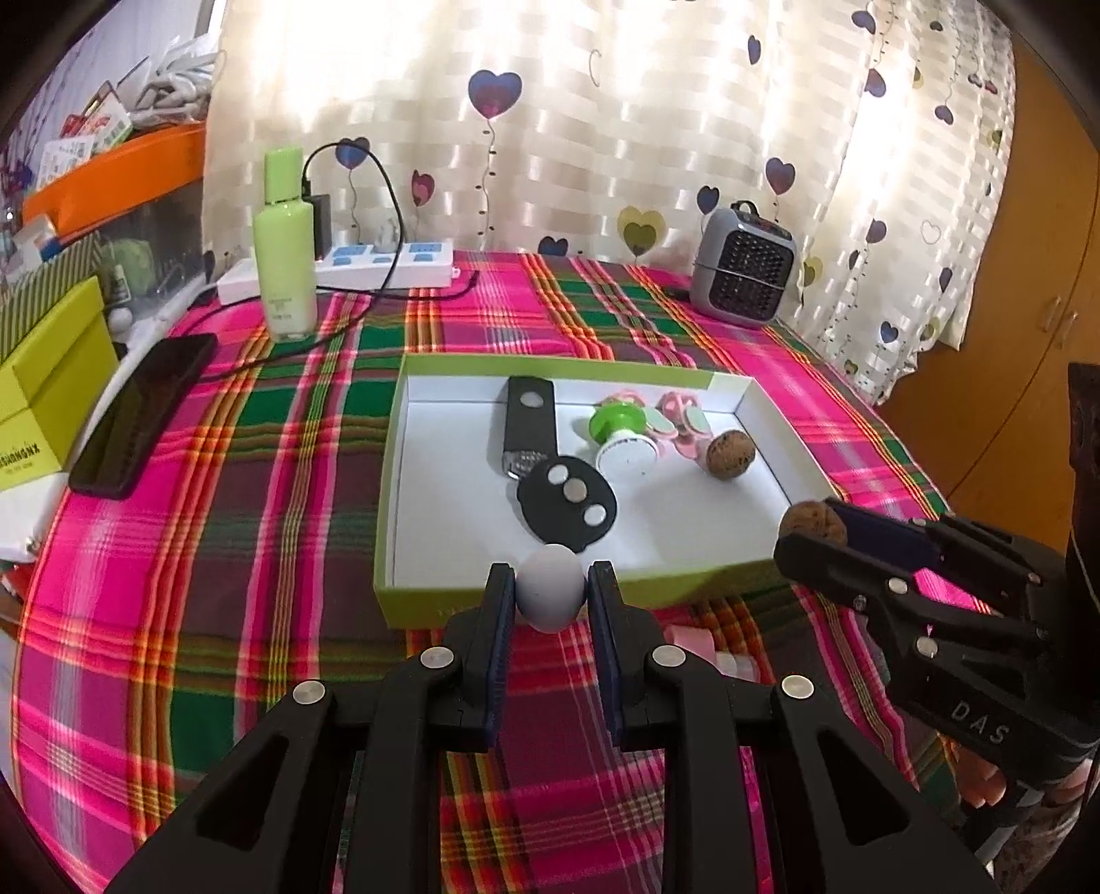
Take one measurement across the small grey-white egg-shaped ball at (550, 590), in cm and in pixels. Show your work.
True span ≈ 2.6 cm
Edges: (550, 544), (550, 633)
Apparent span = 633 - 544 = 89 px
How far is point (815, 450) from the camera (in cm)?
29.5
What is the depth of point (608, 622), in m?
0.090
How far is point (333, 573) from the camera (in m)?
0.163
